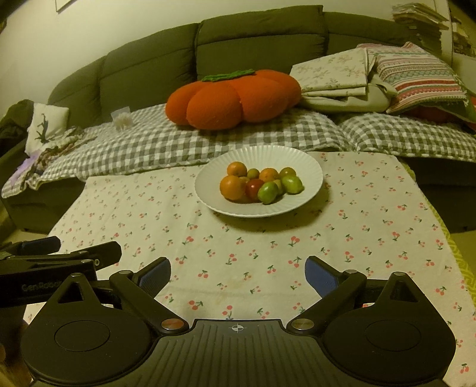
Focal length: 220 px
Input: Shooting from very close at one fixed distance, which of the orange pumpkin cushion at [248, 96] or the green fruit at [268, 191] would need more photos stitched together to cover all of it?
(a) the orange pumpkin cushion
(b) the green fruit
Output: a
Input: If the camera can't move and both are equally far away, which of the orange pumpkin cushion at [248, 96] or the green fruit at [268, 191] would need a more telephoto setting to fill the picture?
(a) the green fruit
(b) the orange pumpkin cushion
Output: a
